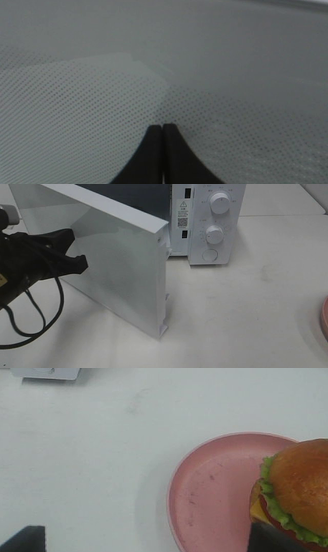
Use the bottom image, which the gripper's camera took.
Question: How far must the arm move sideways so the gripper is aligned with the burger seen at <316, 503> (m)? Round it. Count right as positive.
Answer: 0.15

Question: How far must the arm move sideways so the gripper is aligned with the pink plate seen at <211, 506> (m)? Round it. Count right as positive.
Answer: 0.08

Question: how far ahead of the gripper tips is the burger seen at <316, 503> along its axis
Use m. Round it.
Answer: 0.17

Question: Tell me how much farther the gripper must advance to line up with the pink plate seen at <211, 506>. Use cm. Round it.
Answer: 25

